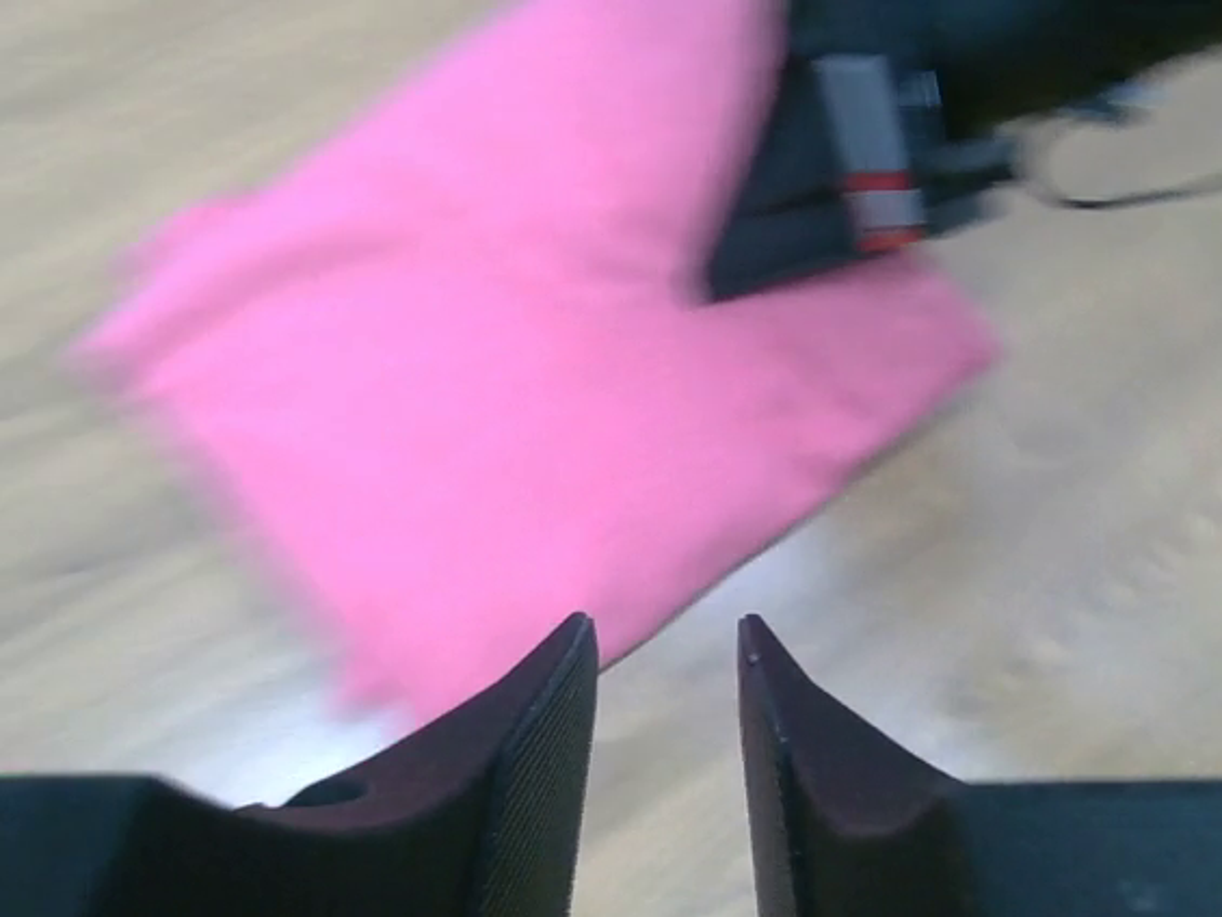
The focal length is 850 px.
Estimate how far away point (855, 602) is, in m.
0.32
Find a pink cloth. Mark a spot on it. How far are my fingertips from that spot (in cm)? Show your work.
Where the fingertips would meet: pixel (665, 623), depth ≈ 14.9 cm
Pink cloth: pixel (440, 357), depth ≈ 29.7 cm
Forward = object depth − fingertip depth = 29.7 − 14.9 = 14.8 cm
Right of the fingertips ≈ -8.5 cm
Down from the fingertips ≈ -7.7 cm
Total distance = √(forward² + right² + down²) = √(14.8² + (-8.5)² + (-7.7)²) = 18.7 cm
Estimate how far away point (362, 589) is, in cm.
28.4
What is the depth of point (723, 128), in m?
0.33
